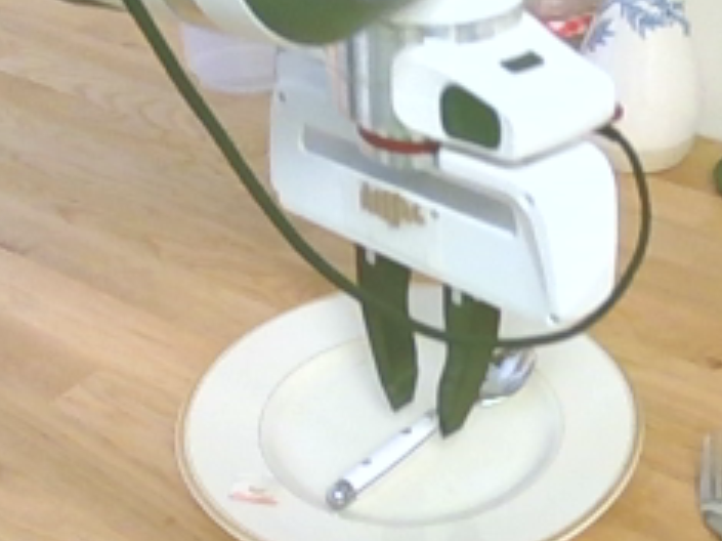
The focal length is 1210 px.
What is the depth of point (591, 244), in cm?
51.2
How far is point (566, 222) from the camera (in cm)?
49.7
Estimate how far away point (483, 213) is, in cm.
53.1
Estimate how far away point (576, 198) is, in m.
0.499
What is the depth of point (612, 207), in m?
0.517
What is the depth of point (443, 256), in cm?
55.8
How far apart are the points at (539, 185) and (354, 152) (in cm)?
12.4
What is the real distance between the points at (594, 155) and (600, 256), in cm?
4.3
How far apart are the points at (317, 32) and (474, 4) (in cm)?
9.6
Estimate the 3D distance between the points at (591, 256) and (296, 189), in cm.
17.9
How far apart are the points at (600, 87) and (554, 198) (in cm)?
5.4
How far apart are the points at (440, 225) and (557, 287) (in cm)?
7.1
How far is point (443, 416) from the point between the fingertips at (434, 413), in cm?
2.3
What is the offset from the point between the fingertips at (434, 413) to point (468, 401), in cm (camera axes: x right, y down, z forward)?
1.8, -0.7, -2.3
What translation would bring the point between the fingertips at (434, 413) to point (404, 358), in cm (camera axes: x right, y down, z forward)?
-1.6, -2.9, -1.5
